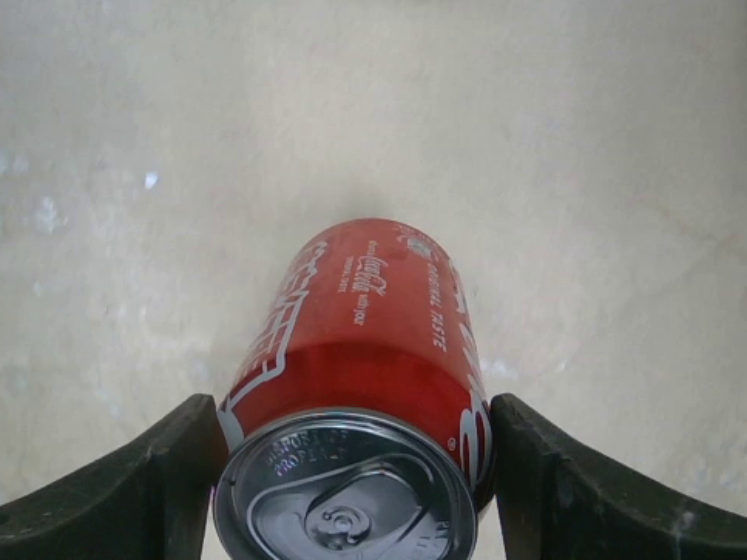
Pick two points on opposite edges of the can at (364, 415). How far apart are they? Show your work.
Physical size: about 5.5 cm
Edge pixels: (221, 406), (488, 423)
Apparent size = sqrt((488 - 221)^2 + (423 - 406)^2) = 268 px
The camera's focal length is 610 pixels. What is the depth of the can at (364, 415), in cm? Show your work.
Distance = focal length * physical size / apparent size = 610 * 5.5 / 268 = 12.5 cm
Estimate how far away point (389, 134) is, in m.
0.24
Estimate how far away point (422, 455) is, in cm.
11.3
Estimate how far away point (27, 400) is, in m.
0.27
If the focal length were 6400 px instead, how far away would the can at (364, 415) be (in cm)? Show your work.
Distance = focal length * physical size / apparent size = 6400 * 5.5 / 268 = 131.3 cm
